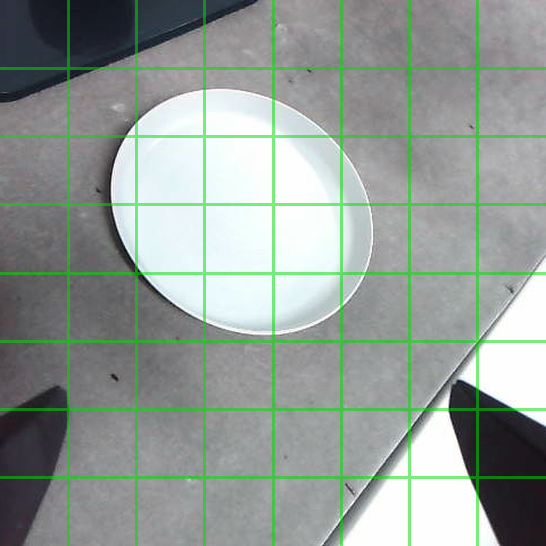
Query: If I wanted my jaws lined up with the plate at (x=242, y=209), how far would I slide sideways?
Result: 1.4 centimetres to the left
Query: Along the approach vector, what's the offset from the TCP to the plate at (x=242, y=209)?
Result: 25.6 centimetres
